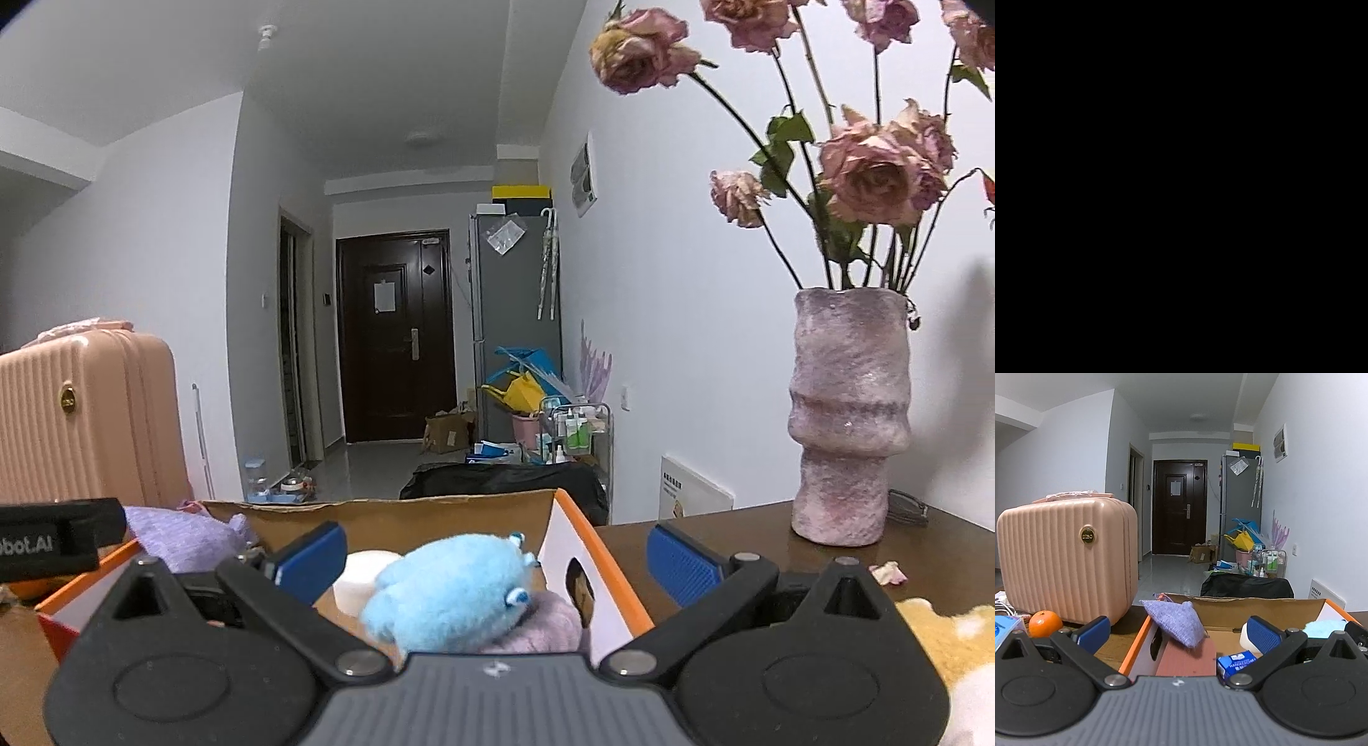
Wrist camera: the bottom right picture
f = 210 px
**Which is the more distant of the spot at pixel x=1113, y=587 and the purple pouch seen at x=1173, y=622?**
Of the spot at pixel x=1113, y=587 and the purple pouch seen at x=1173, y=622, the one with the larger depth is the spot at pixel x=1113, y=587.

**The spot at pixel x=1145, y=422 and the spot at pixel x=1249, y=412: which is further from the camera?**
For the spot at pixel x=1145, y=422 versus the spot at pixel x=1249, y=412, the deeper object is the spot at pixel x=1145, y=422.

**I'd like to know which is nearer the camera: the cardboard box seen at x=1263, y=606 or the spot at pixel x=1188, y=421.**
When the cardboard box seen at x=1263, y=606 and the spot at pixel x=1188, y=421 are compared by distance to the camera, the closer is the cardboard box seen at x=1263, y=606.

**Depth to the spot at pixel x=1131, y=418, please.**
In camera coordinates, the spot at pixel x=1131, y=418 has a depth of 287 centimetres.

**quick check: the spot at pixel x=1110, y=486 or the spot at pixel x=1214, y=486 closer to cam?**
In the comparison between the spot at pixel x=1110, y=486 and the spot at pixel x=1214, y=486, the closer to the camera is the spot at pixel x=1110, y=486.

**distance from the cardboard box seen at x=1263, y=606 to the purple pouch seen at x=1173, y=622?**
The actual distance between the cardboard box seen at x=1263, y=606 and the purple pouch seen at x=1173, y=622 is close to 19 centimetres.

